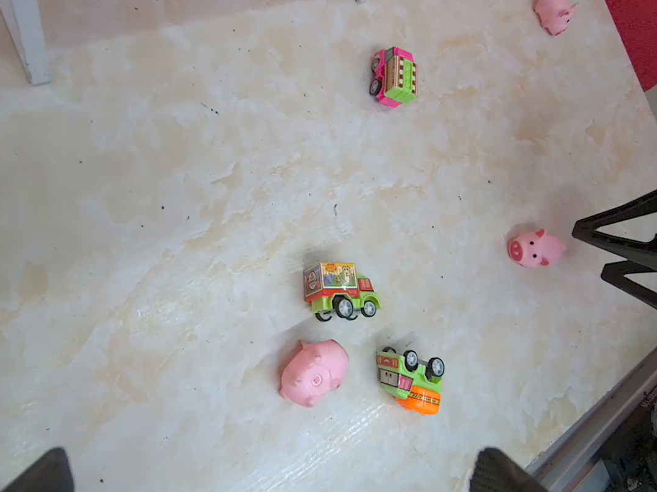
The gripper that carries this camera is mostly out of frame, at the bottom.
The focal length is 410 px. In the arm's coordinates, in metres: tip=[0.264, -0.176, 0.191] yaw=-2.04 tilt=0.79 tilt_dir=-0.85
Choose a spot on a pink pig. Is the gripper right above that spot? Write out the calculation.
Pink pig: at (314, 373)
Spot straight below the gripper: (168, 390)
Offset right in the image ≈ 0.089 m
Offset up in the image ≈ 0.008 m
Image right, in the arm's axes = (cos(yaw), sin(yaw)) = (cos(-2.04), sin(-2.04)) = (-0.452, -0.892)
Image up, in the arm's axes = (-sin(yaw), cos(yaw)) = (0.892, -0.452)
Move = offset right × image right + offset up × image up = 0.089 × (-0.452, -0.892) + 0.008 × (0.892, -0.452) = (-0.033, -0.083) m
Target = tip + move = (0.264, -0.176) + (-0.033, -0.083) = (0.231, -0.259) m
Distance to move = √((-0.033)² + (-0.083)²) = 0.089 m
Lined up (within 0.02 m)? 0.089 ≥ 0.02, so no
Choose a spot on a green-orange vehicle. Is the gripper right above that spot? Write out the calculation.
Green-orange vehicle: at (339, 292)
Spot straight below the gripper: (168, 390)
Offset right in the image ≈ 0.110 m
Offset up in the image ≈ 0.058 m
Image right, in the arm's axes = (cos(yaw), sin(yaw)) = (cos(-2.04), sin(-2.04)) = (-0.452, -0.892)
Image up, in the arm's axes = (-sin(yaw), cos(yaw)) = (0.892, -0.452)
Move = offset right × image right + offset up × image up = 0.110 × (-0.452, -0.892) + 0.058 × (0.892, -0.452) = (0.002, -0.124) m
Target = tip + move = (0.264, -0.176) + (0.002, -0.124) = (0.266, -0.300) m
Distance to move = √(0.002² + (-0.124)²) = 0.124 m
Lined up (within 0.02 m)? 0.124 ≥ 0.02, so no
